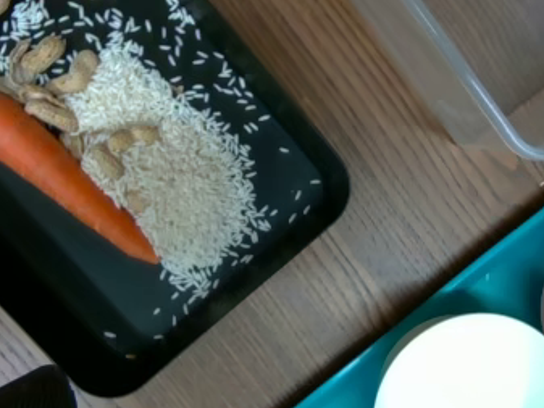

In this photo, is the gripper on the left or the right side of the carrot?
right
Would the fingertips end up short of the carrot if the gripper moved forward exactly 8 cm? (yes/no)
yes
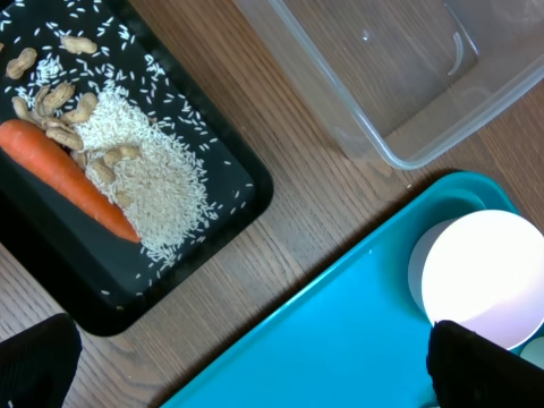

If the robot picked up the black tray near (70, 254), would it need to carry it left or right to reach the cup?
right
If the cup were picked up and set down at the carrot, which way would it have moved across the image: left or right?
left
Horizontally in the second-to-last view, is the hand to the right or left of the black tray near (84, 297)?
right
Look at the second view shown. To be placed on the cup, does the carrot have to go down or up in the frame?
down
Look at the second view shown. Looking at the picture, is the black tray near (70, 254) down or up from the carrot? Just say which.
down
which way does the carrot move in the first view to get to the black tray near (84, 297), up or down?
down
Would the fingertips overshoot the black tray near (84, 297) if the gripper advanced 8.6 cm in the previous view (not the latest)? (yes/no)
no
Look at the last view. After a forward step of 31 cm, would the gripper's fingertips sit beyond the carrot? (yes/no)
yes
